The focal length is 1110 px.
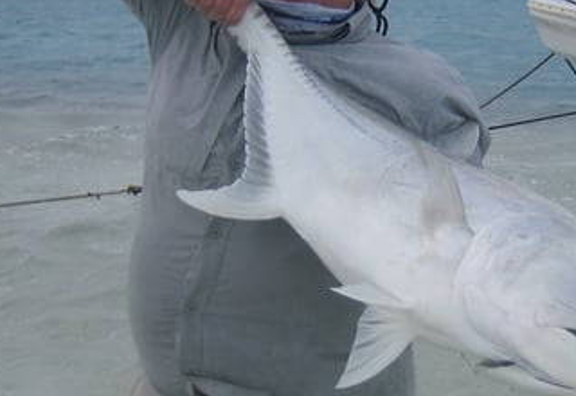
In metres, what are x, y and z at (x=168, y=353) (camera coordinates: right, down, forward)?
(-0.27, 0.35, 2.52)

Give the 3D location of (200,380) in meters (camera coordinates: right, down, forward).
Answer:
(-0.19, 0.40, 2.48)

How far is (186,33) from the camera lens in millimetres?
2674

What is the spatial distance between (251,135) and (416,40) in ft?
125

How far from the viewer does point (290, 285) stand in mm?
2448

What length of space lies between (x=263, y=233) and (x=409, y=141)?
391mm

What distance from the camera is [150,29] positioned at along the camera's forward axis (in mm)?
2802

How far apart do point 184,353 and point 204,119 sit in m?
0.52

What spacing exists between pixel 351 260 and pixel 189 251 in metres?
0.46

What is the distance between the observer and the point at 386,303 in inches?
80.5

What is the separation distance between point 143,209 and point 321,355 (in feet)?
1.78

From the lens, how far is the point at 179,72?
8.55 ft

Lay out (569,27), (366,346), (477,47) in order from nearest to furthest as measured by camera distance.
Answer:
(366,346) → (569,27) → (477,47)

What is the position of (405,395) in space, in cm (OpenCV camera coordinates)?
(28, 46, 262)

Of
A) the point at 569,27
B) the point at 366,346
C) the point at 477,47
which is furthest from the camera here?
the point at 477,47

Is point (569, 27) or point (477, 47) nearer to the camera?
point (569, 27)

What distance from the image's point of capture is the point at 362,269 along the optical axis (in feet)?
7.06

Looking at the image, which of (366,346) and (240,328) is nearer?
(366,346)

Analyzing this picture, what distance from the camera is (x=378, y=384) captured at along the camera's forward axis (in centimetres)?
252

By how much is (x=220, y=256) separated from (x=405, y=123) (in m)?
0.52

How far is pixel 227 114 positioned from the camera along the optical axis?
2516 millimetres

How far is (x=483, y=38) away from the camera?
4288cm

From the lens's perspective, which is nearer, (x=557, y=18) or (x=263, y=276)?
(x=263, y=276)
